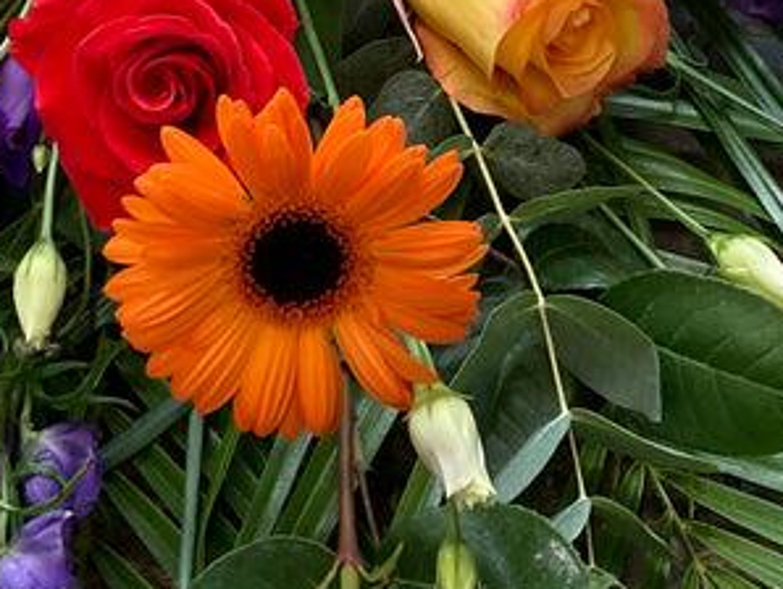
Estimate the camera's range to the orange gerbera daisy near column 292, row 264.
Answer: Approximately 67.6 cm.
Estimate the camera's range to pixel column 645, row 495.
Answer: Approximately 73.3 cm.
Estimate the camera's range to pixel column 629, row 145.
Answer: Approximately 80.8 cm.
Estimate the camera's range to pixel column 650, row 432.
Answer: Approximately 73.6 cm.
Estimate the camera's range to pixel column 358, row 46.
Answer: Approximately 80.0 cm.
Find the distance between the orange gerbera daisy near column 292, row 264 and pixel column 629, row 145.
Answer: Roughly 16.3 cm in a straight line.
